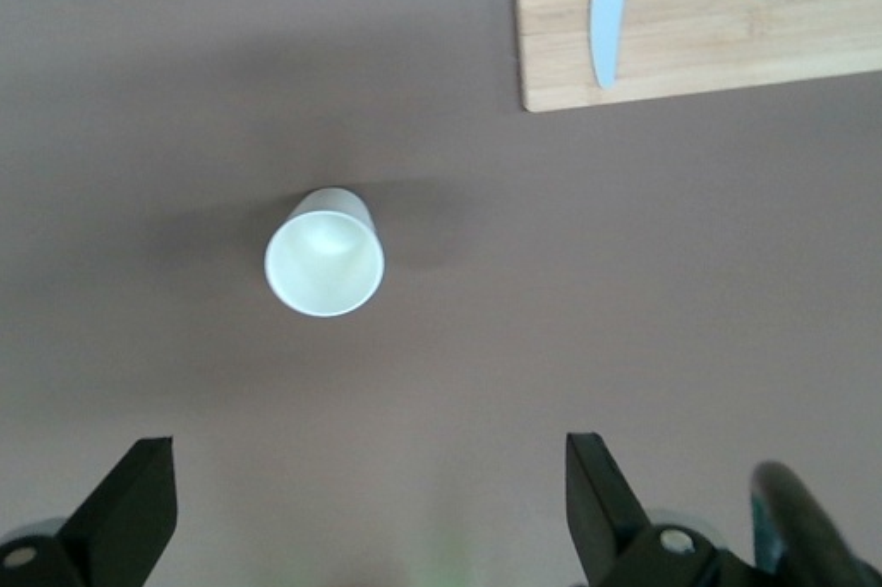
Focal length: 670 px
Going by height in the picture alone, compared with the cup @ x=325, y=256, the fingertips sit lower.
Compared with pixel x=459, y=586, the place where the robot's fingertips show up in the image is higher.
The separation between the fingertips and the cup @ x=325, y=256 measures 35 centimetres.
